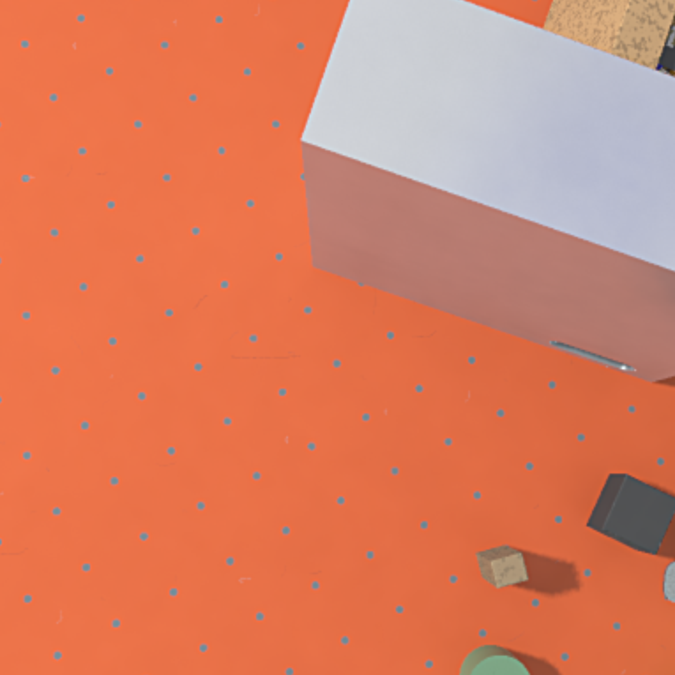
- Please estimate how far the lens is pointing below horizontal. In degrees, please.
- 82°
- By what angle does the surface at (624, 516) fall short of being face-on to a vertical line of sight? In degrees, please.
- 0°
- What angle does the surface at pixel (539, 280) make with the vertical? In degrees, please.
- 0°
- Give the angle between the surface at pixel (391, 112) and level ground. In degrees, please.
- 0°
